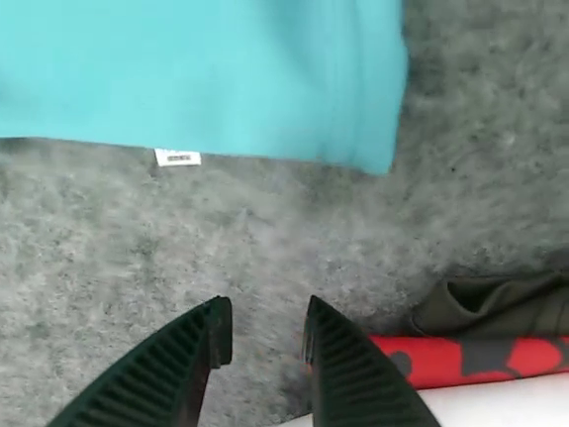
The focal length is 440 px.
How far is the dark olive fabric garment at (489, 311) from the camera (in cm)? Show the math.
True size ≈ 2.2 cm
Edge pixels: (489, 277), (490, 337)
Apparent size = sqrt((490 - 489)^2 + (337 - 277)^2) = 60 px
Depth = focal length * true size / apparent size = 440 * 2.2 / 60 = 16.1 cm
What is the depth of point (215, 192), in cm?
15.4
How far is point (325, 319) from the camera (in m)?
0.124
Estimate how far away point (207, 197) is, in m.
0.155
